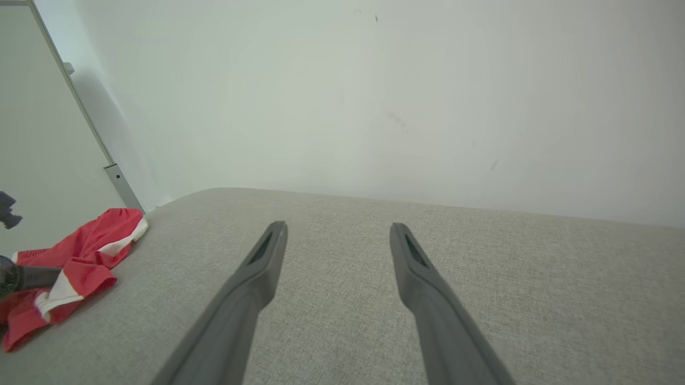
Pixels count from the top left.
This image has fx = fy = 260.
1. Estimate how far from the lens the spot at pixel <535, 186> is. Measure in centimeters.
41.3 cm
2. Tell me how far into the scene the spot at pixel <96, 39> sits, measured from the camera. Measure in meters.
0.829 m
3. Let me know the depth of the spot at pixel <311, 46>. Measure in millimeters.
486 mm
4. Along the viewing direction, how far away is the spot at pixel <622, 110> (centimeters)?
32.4 cm
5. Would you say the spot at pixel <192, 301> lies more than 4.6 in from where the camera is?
yes
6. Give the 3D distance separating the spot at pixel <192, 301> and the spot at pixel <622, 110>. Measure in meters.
0.541 m
